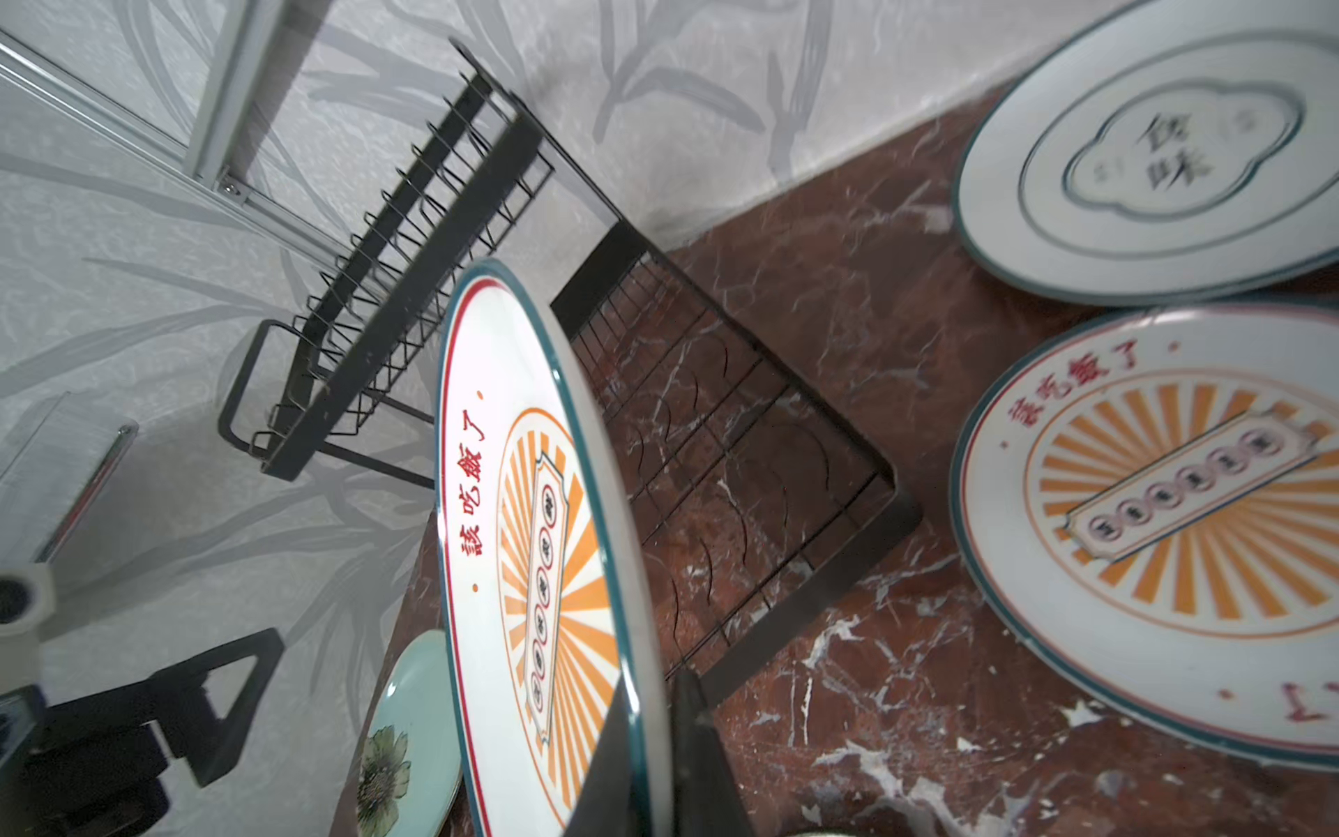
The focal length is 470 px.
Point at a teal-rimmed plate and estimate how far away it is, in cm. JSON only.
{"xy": [546, 597], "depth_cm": 15.8}
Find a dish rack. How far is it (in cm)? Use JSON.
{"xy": [769, 501], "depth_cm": 35.0}
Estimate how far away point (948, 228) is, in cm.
34.0
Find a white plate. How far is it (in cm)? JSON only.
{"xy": [1146, 460], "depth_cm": 22.5}
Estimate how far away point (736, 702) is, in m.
0.31
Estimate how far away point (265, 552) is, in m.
0.62
